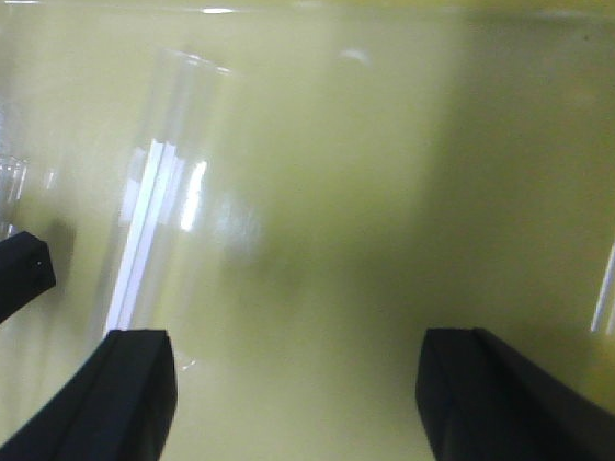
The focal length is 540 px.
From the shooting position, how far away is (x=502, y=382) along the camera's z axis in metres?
0.095

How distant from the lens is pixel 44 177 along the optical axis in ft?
0.730

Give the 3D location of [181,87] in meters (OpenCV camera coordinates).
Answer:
(-0.043, -0.049, 0.186)

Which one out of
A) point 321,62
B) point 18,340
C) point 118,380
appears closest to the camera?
point 118,380

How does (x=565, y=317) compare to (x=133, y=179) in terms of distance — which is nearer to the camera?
(x=565, y=317)

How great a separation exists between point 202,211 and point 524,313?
0.338 ft

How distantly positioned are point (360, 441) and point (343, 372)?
19 millimetres

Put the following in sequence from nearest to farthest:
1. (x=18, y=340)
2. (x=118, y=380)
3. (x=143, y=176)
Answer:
(x=118, y=380) → (x=143, y=176) → (x=18, y=340)

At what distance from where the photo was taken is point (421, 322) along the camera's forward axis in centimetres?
14.3

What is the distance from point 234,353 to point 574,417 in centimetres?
11.4

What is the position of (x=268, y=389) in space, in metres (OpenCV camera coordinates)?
(-0.012, 0.049, 0.168)

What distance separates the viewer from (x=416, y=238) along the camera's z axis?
0.144 metres

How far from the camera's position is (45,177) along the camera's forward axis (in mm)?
222

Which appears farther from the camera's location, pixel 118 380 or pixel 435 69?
pixel 435 69

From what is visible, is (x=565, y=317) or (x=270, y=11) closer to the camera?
(x=565, y=317)

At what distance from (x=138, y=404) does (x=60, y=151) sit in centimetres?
16.1

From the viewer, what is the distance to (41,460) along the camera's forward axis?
0.071 m

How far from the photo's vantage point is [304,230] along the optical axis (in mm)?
161

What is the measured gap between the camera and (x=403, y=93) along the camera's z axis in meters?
0.148

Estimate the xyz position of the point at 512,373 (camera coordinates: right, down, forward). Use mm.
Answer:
(35, 24, 94)

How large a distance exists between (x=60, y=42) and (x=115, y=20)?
0.032m

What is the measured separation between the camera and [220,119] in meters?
0.178

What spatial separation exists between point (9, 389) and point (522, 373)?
226mm
